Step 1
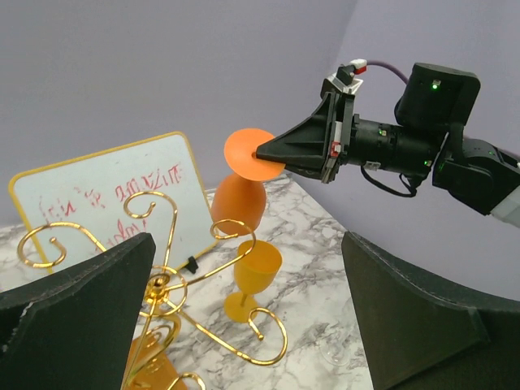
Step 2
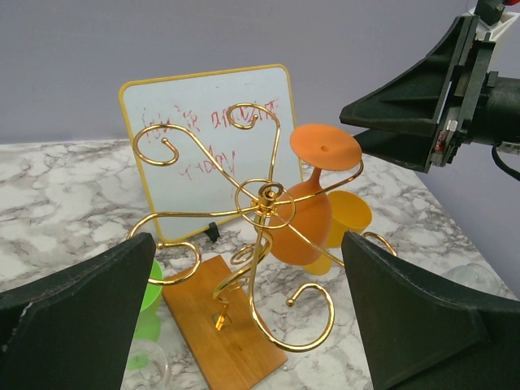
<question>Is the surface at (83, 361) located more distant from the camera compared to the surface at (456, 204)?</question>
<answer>no</answer>
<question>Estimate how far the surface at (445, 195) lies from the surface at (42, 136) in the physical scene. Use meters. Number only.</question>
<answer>1.029</answer>
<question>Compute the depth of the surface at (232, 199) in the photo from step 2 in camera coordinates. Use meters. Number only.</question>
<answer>0.627</answer>
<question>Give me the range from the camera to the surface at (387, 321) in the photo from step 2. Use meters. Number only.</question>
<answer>0.097</answer>
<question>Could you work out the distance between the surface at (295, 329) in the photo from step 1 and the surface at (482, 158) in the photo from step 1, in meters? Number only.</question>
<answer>0.493</answer>
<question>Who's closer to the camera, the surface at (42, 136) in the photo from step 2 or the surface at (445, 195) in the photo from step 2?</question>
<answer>surface at (42, 136) in the photo from step 2</answer>
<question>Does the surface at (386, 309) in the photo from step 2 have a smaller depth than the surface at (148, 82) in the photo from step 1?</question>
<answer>yes</answer>
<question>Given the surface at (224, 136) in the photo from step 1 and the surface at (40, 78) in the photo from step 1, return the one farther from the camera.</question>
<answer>surface at (224, 136) in the photo from step 1</answer>
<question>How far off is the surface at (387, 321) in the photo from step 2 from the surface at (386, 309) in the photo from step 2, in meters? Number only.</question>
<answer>0.004</answer>
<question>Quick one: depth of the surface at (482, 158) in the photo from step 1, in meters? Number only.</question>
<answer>0.331</answer>
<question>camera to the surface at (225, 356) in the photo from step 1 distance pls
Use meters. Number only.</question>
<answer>0.588</answer>
